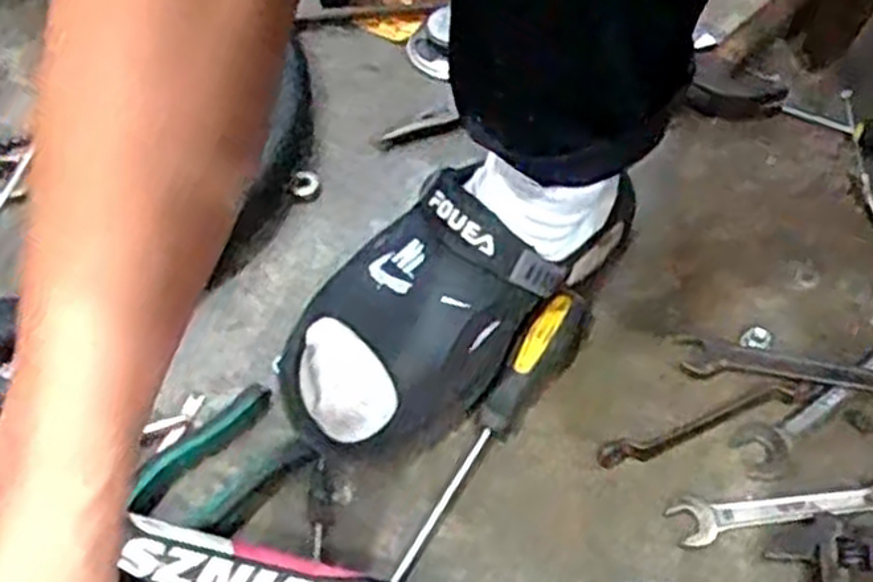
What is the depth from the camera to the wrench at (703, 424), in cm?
56.0
